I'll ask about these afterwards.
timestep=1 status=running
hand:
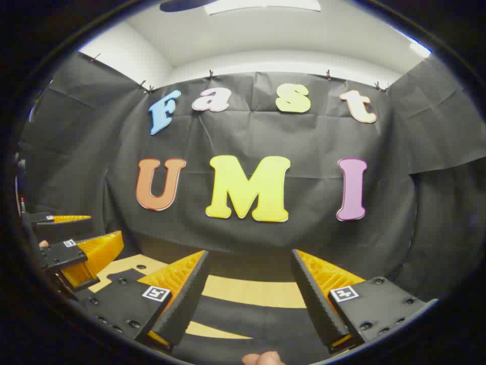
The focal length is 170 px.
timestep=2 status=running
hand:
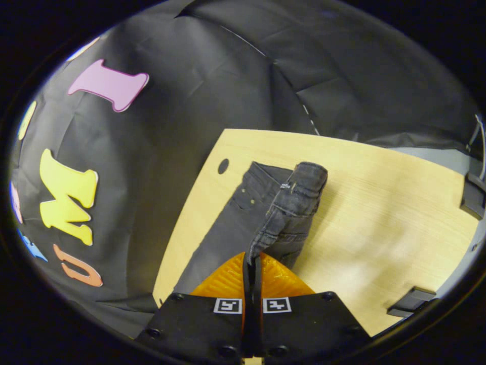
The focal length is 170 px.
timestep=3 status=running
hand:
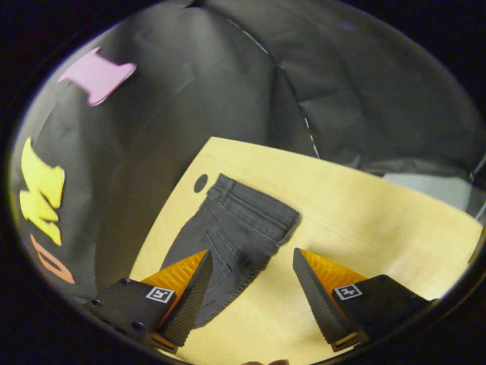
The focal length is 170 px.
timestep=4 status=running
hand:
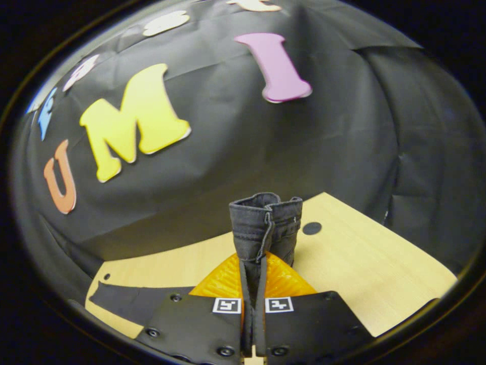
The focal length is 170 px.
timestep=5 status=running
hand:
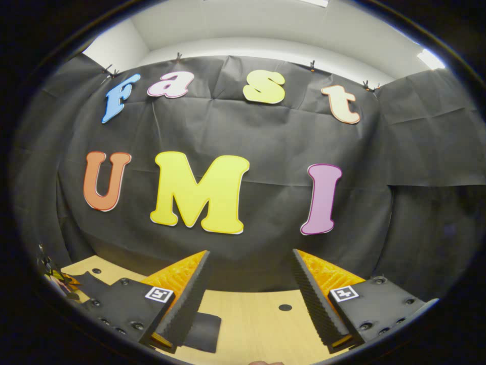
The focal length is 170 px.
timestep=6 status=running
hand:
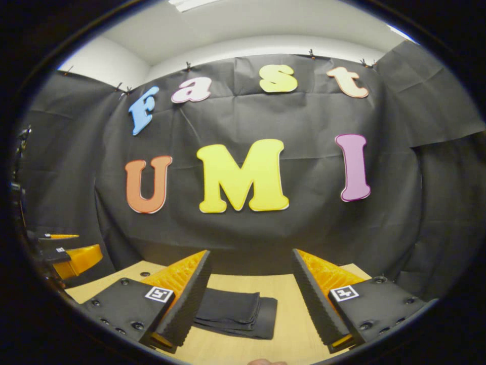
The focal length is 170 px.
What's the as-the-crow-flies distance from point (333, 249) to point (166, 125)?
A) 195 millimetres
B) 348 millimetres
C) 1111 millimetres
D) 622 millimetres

C) 1111 millimetres

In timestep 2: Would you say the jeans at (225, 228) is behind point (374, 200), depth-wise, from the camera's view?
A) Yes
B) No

A) Yes

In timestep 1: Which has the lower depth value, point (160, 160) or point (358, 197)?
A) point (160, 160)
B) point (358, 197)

B) point (358, 197)

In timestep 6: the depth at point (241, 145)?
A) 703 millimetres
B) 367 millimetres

A) 703 millimetres

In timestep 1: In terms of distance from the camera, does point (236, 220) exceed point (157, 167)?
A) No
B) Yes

A) No

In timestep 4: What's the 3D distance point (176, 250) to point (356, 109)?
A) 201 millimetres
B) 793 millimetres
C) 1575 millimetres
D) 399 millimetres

B) 793 millimetres

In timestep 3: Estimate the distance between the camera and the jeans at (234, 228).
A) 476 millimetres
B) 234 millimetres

B) 234 millimetres

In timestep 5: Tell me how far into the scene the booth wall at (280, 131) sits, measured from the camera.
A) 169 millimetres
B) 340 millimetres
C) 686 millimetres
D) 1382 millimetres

C) 686 millimetres

